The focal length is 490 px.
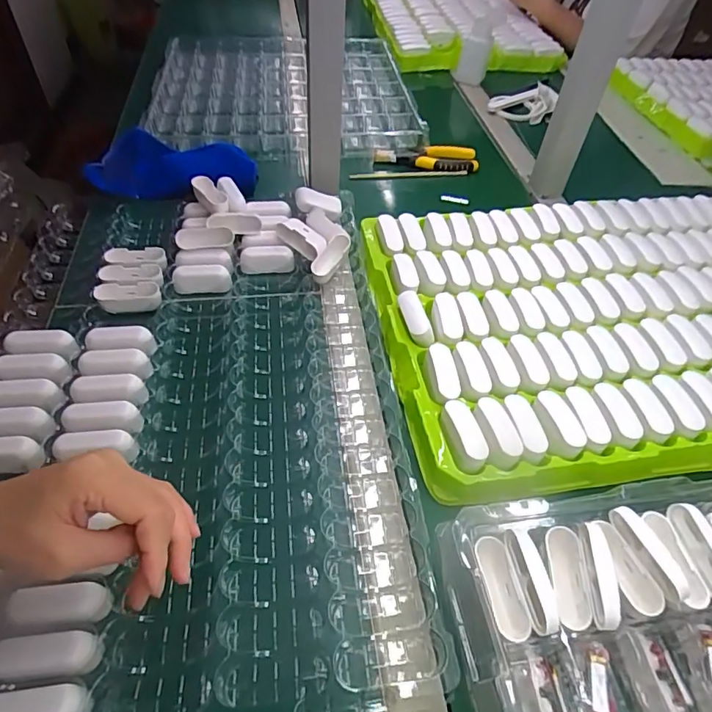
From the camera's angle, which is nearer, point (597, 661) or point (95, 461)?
point (95, 461)

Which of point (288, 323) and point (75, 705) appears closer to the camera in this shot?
point (75, 705)

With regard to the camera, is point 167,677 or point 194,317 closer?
point 167,677

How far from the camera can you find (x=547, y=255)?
61.2 centimetres

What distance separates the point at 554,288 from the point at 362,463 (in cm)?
31.7

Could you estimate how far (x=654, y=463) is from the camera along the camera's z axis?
0.446 meters

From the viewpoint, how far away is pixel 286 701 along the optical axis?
1.079 ft

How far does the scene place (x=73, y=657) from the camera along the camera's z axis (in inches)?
12.56

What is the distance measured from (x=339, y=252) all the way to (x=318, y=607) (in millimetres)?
378

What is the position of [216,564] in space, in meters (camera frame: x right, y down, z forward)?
(-0.107, 0.159, 0.376)

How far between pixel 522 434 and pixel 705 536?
0.481ft

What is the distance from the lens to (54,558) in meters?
0.262

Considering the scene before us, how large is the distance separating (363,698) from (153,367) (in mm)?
333

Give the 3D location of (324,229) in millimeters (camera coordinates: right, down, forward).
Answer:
(-39, -157, 612)

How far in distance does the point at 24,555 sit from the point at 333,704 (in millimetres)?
214

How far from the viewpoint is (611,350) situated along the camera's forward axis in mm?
512

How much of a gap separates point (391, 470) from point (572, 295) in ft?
1.010

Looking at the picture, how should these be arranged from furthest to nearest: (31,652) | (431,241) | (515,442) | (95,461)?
(431,241) → (515,442) → (31,652) → (95,461)

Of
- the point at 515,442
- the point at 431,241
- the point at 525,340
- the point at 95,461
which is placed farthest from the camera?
the point at 431,241

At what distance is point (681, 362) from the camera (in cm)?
50.3

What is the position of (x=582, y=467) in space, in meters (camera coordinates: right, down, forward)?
(0.200, 0.098, 0.436)

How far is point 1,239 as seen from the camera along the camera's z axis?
3.336ft

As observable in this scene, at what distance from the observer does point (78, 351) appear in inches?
18.91
